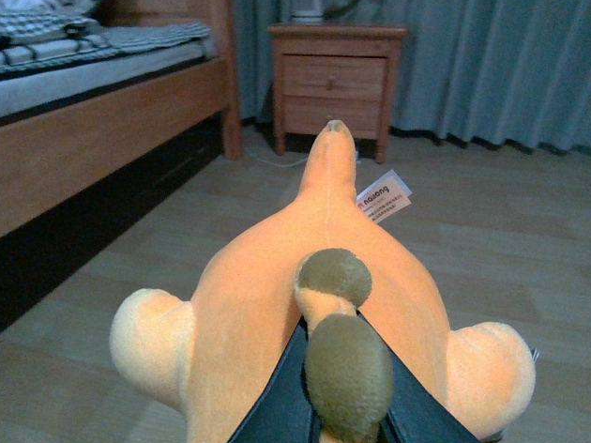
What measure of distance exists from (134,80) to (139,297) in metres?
1.03

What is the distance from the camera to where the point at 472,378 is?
134 mm

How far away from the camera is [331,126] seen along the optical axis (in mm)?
248

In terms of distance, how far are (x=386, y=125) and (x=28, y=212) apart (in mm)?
1195

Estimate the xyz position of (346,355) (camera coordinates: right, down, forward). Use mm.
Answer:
(9, 23, 65)

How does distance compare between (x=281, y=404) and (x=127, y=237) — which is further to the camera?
(x=127, y=237)

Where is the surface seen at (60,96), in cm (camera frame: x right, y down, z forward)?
(-49.5, -26.4, 78.3)

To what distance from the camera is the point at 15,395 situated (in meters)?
0.65

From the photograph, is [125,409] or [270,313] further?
[125,409]

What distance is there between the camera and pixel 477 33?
143.3 cm

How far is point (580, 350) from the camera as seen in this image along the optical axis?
0.73 meters

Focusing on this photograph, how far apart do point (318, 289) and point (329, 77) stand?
1459 mm

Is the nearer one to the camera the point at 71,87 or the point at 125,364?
the point at 125,364

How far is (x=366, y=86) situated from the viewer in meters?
1.41

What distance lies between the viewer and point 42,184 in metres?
0.74

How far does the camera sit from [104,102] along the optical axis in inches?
34.62
